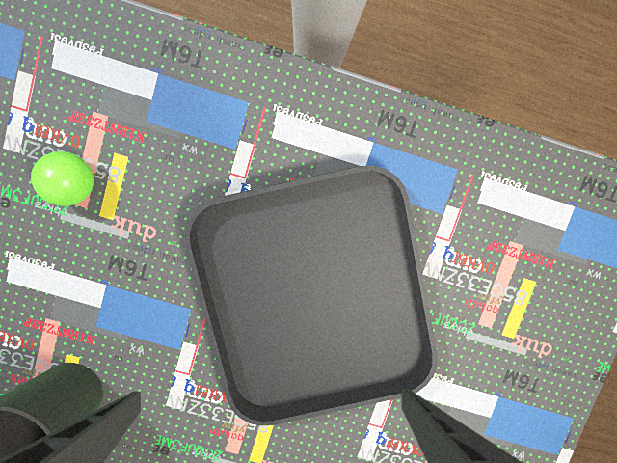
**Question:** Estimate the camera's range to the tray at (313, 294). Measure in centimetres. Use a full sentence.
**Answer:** The depth of the tray at (313, 294) is 37.1 cm.

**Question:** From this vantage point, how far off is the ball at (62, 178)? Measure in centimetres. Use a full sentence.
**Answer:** The image puts the ball at (62, 178) at a depth of 31.4 cm.

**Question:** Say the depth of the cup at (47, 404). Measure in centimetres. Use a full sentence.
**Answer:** The cup at (47, 404) has a depth from the camera of 30.8 cm.

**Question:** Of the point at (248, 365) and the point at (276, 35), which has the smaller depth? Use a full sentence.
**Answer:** Out of the point at (248, 365) and the point at (276, 35), closest to the camera is the point at (248, 365).

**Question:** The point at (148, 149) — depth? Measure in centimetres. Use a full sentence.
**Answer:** The distance from the camera to the point at (148, 149) comes out to 35.2 cm.

